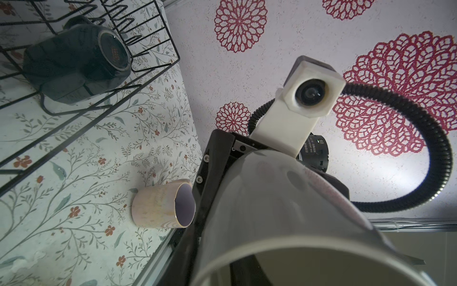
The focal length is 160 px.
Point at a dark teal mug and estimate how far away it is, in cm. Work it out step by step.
Location: (74, 56)
Edges: (33, 86), (123, 42)
Size in the image = sqrt((123 - 33)^2 + (86 - 42)^2) = 100 px
True size: about 13.5 cm
Depth = focal length * true size / size in the image = 160 * 13.5 / 100 = 21.6 cm
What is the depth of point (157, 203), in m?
0.322
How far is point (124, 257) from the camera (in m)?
0.319
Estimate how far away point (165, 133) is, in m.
0.506
